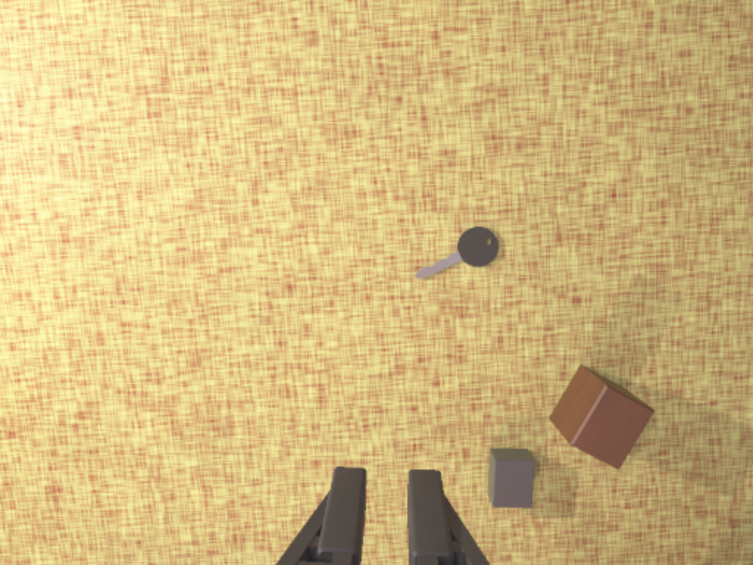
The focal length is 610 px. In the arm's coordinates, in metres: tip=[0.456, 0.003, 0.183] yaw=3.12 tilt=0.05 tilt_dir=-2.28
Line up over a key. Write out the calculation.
Key: pixel (466, 252)
Going straight down, the gripper lands at: (377, 294)
Offset right in the image ≈ 0.053 m
Offset up in the image ≈ 0.027 m
Image right, in the arm's axes = (cos(yaw), sin(yaw)) = (cos(3.12), sin(3.12)) = (-1.000, 0.022)
Image up, in the arm's axes = (-sin(yaw), cos(yaw)) = (-0.022, -1.000)
Move = offset right * image right + offset up * image up = 0.053 * (-1.000, 0.022) + 0.027 * (-0.022, -1.000) = (-0.054, -0.026) m
Goal = tip + move = (0.456, 0.003) + (-0.054, -0.026) = (0.402, -0.023) m
Length of the move = sqrt((-0.054)^2 + (-0.026)^2) = 0.060 m
Lined up before the move (within 0.02 m)? 0.060 >= 0.02, so no
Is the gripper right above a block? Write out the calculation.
Block: pixel (511, 477)
Going straight down, the gripper lands at: (377, 294)
Offset right in the image ≈ 0.084 m
Offset up in the image ≈ -0.109 m
Image right, in the arm's axes = (cos(yaw), sin(yaw)) = (cos(3.12), sin(3.12)) = (-1.000, 0.022)
Image up, in the arm's axes = (-sin(yaw), cos(yaw)) = (-0.022, -1.000)
Move = offset right * image right + offset up * image up = 0.084 * (-1.000, 0.022) + (-0.109) * (-0.022, -1.000) = (-0.082, 0.111) m
Goal = tip + move = (0.456, 0.003) + (-0.082, 0.111) = (0.374, 0.114) m
Length of the move = sqrt((-0.082)^2 + 0.111^2) = 0.138 m
Lined up (within 0.02 m)? 0.138 >= 0.02, so no
